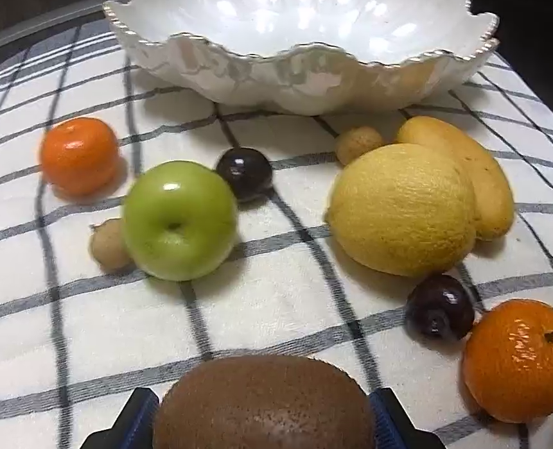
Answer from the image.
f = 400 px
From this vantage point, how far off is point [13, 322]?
Approximately 0.152 m.

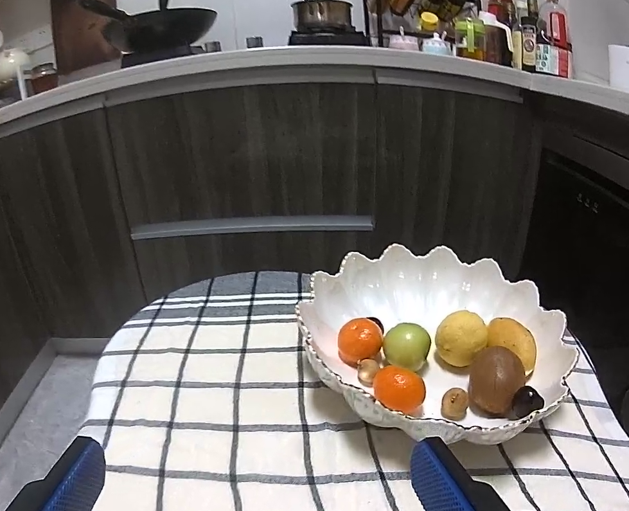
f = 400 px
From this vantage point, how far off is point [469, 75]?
Approximately 0.762 m.

